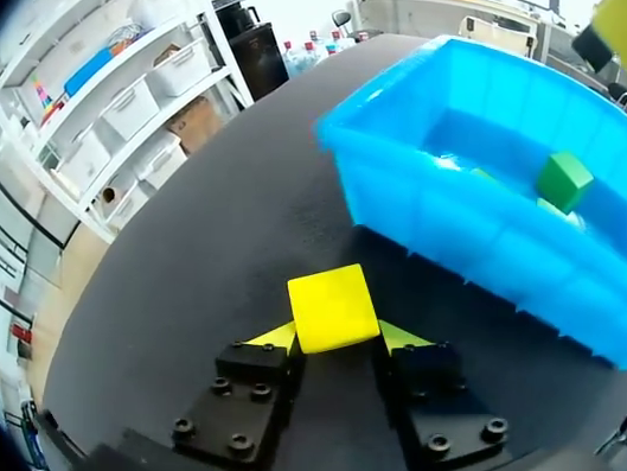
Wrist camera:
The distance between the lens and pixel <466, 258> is 9.7 cm.
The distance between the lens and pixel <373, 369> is 10.6 cm.
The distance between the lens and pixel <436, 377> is 6.2 cm.
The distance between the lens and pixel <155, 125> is 95.0 cm.
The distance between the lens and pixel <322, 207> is 16.6 cm.
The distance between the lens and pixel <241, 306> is 14.4 cm.
